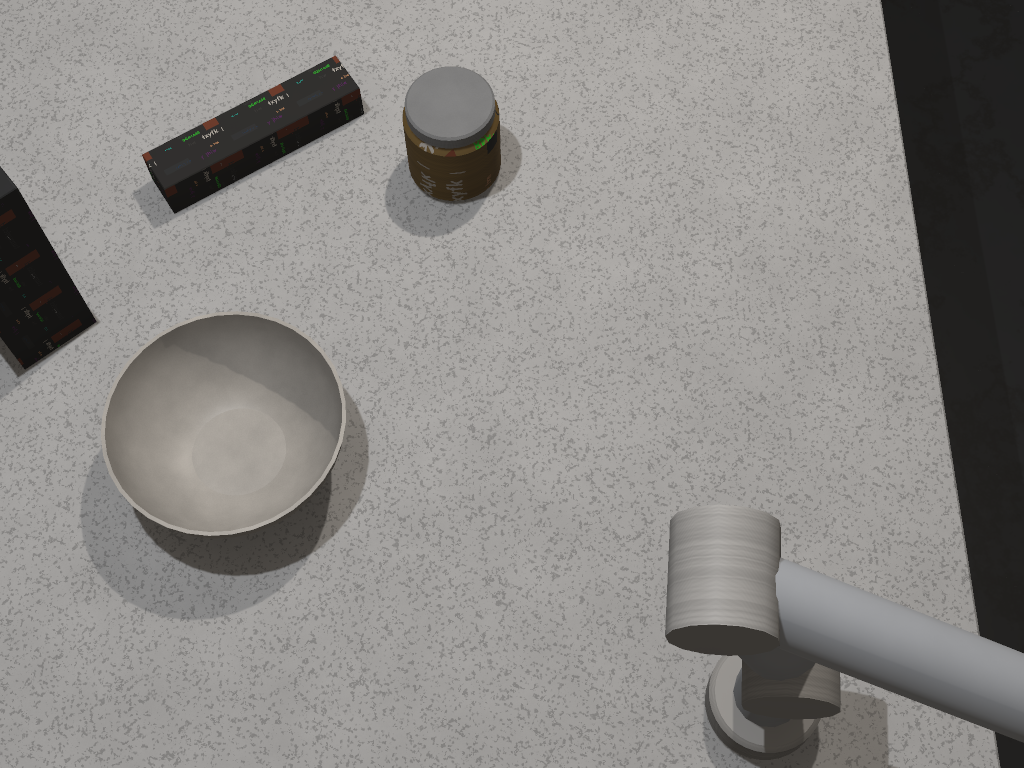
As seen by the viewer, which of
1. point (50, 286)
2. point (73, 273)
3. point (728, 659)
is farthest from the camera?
point (73, 273)

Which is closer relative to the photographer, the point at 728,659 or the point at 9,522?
the point at 728,659

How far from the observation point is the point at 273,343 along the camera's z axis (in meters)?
1.159

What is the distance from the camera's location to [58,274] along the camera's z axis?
1.134m

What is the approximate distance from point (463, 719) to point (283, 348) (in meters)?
0.327

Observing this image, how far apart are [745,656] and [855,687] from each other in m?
0.247

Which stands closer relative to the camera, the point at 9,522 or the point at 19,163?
the point at 9,522

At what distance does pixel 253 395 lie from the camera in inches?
46.40

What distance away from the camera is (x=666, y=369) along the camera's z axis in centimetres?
119.1

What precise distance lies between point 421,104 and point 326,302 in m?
0.184

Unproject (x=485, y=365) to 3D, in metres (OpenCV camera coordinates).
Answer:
(-0.022, -0.015, 1.195)

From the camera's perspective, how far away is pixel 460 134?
118.0 centimetres

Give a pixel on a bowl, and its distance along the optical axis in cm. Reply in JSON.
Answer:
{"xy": [224, 424], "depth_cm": 117.1}

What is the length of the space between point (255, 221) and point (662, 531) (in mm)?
447

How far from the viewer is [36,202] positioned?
126.8cm

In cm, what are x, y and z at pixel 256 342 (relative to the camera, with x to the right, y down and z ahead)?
(-20.6, -3.4, 116.3)

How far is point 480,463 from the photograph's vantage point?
1158 mm

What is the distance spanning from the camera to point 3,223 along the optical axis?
104.7 centimetres
